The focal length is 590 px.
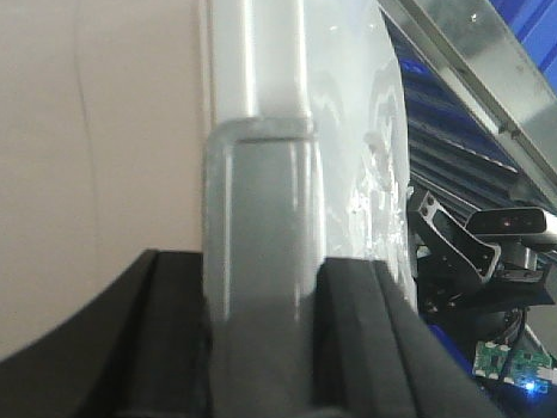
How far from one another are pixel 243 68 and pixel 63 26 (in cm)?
6.3

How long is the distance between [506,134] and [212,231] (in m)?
0.739

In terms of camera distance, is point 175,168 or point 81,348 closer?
point 81,348

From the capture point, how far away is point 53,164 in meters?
0.145

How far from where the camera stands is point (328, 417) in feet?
0.279

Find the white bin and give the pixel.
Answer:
(26, 149)

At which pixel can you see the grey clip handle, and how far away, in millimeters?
(257, 197), 96 millimeters

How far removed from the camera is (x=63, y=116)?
5.58 inches

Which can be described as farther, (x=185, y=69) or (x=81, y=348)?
(x=185, y=69)

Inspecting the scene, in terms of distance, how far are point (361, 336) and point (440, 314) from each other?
35.7 cm

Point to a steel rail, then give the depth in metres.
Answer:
(505, 66), 0.707 metres

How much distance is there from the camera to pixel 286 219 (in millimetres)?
96

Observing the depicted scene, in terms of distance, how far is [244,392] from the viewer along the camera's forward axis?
0.098m

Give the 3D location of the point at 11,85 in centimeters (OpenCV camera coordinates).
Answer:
(-6.9, -3.2, 14.9)

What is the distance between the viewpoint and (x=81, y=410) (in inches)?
2.50

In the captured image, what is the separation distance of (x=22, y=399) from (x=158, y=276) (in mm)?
37

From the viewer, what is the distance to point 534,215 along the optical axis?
1.332ft

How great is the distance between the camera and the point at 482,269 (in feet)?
1.327

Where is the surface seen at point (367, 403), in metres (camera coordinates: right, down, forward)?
(0.011, 0.024, 0.075)

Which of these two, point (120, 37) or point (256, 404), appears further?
point (120, 37)
